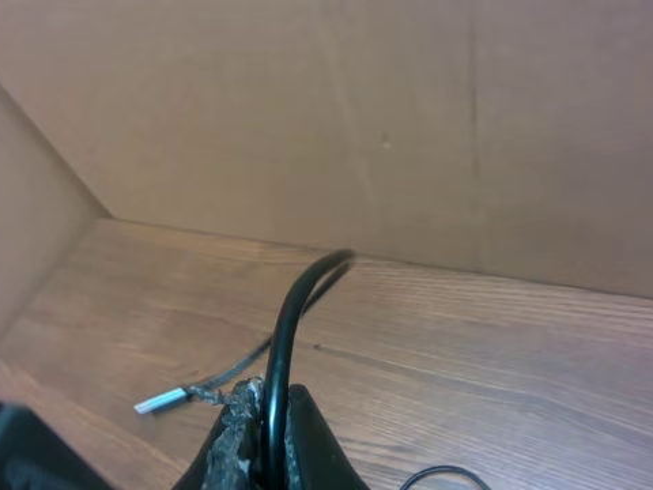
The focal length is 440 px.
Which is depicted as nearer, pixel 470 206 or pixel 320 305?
pixel 470 206

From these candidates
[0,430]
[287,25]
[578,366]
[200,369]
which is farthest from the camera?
[200,369]

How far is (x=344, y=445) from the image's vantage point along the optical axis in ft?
1.767

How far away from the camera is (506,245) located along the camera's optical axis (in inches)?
22.86

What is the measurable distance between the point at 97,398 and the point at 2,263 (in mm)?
409

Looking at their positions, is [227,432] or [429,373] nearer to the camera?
[227,432]

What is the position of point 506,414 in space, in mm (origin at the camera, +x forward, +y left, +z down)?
(514, -199, 189)

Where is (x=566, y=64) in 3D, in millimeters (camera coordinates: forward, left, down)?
(386, -199, -150)

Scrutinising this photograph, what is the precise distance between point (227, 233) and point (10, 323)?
20.55 inches

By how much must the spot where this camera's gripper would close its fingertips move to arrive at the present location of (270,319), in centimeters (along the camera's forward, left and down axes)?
(59.6, 8.0, 8.2)

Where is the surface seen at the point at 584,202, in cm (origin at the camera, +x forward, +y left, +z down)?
(48.7, -26.7, -4.5)

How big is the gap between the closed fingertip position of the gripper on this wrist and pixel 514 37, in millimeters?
393

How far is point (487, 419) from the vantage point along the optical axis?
51.5cm

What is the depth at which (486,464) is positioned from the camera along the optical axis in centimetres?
48.7

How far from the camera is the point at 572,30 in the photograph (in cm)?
36.4

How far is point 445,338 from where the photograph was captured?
592mm

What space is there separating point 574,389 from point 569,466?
0.082 metres

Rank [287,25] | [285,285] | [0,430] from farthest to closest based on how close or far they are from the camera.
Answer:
[285,285], [287,25], [0,430]

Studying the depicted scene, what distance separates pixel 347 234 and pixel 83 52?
47.1 centimetres

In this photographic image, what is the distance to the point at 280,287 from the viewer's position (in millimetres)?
725

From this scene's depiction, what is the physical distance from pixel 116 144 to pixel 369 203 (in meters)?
0.473

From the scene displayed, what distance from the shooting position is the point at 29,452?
0.477ft

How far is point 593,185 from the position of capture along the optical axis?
46.7cm

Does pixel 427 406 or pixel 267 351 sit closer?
pixel 427 406

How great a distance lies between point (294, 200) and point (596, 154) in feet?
1.264

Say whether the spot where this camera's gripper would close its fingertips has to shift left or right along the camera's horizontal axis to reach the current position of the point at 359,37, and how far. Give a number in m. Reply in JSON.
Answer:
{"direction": "right", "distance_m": 0.041}

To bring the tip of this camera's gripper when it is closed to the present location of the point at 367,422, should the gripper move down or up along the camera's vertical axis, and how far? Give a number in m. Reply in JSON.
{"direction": "down", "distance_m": 0.183}
